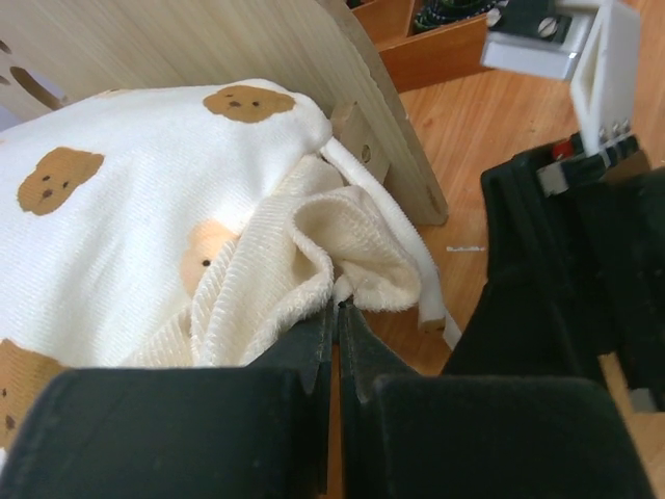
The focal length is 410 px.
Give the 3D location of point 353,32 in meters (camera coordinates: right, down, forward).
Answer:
(0.007, -0.097, 0.178)

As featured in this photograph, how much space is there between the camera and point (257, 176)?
0.545ft

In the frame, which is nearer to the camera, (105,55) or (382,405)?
(382,405)

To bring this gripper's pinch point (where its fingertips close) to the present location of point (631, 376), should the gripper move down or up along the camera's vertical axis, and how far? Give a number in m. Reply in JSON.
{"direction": "down", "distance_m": 0.021}

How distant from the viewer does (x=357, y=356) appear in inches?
3.50

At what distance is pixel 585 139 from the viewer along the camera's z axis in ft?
0.416

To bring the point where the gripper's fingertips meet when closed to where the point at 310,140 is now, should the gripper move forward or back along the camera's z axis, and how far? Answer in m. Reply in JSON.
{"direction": "forward", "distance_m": 0.026}

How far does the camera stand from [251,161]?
16.7cm

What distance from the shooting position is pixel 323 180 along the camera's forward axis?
169mm

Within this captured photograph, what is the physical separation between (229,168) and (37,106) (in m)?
0.300

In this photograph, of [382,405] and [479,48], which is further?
[479,48]

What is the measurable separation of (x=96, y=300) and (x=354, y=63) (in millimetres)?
148

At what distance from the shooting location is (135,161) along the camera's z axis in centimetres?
16.6

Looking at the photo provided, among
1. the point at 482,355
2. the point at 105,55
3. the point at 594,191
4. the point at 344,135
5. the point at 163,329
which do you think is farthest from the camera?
the point at 105,55

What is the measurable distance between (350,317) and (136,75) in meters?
0.228

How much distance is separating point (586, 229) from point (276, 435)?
0.402 feet

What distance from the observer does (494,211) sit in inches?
5.37

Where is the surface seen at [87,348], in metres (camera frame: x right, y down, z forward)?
(-0.088, 0.034, 0.141)

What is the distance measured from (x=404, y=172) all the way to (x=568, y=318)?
142mm

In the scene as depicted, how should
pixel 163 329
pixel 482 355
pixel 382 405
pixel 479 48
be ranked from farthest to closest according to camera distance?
pixel 479 48 → pixel 482 355 → pixel 163 329 → pixel 382 405

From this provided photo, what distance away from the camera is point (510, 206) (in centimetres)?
13.2

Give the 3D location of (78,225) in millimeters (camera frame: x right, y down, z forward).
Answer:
(-102, -11, 157)

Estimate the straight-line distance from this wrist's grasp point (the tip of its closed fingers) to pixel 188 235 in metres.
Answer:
0.063

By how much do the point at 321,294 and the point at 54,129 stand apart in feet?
0.580

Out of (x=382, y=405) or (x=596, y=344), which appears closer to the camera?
(x=382, y=405)

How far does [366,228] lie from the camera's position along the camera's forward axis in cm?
13.8

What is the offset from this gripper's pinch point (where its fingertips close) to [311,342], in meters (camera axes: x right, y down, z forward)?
(-0.006, 0.003, -0.053)
